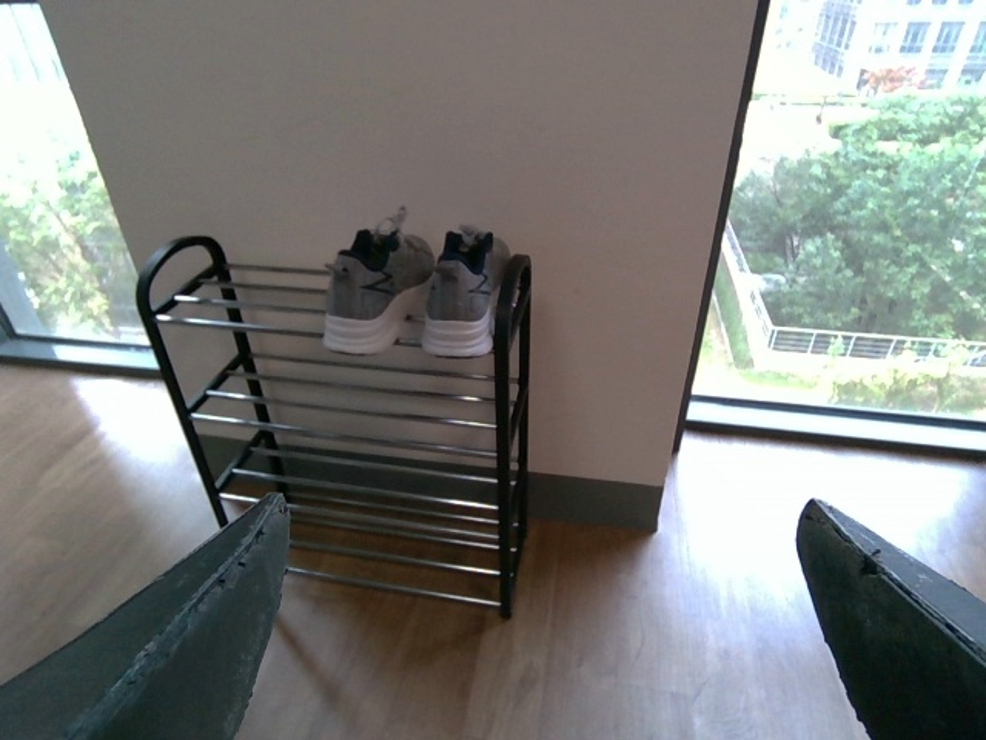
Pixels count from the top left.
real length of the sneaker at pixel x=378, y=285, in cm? 16.4 cm
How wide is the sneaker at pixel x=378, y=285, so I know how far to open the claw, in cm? 10.0 cm
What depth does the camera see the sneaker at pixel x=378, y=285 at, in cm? 67.7 cm
